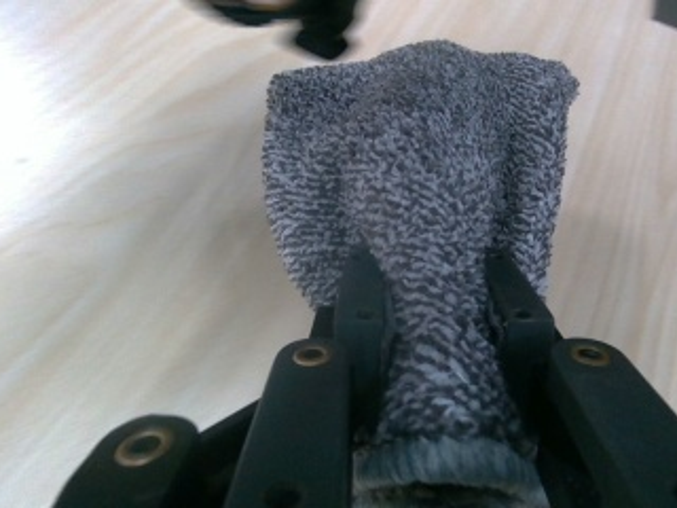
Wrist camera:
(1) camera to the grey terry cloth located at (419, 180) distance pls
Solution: Approx. 9.4 cm.
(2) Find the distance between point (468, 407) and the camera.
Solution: Approx. 7.2 cm.
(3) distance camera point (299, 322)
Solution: Approx. 14.5 cm.
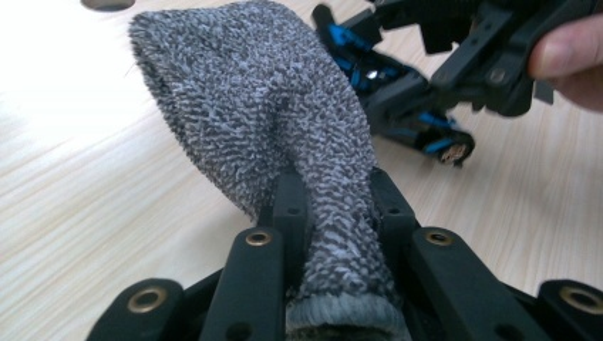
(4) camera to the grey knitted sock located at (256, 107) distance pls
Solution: Approx. 10.2 cm.
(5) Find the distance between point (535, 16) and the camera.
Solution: Approx. 13.8 cm.
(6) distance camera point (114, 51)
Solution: Approx. 27.3 cm.
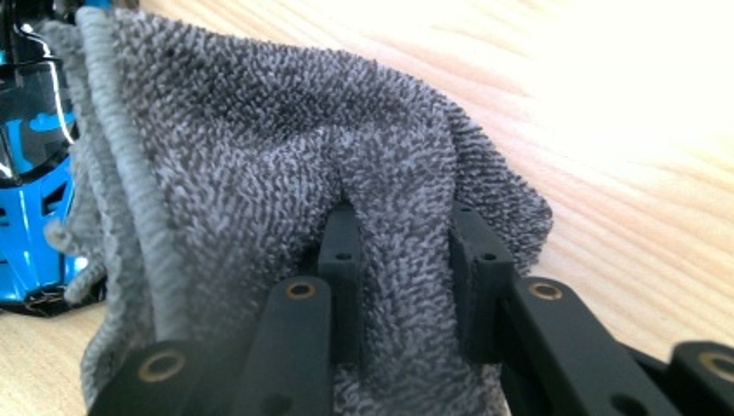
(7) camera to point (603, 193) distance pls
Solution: Approx. 13.6 cm.
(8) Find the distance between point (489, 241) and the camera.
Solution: Approx. 7.6 cm.
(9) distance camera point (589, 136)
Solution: Approx. 14.5 cm.
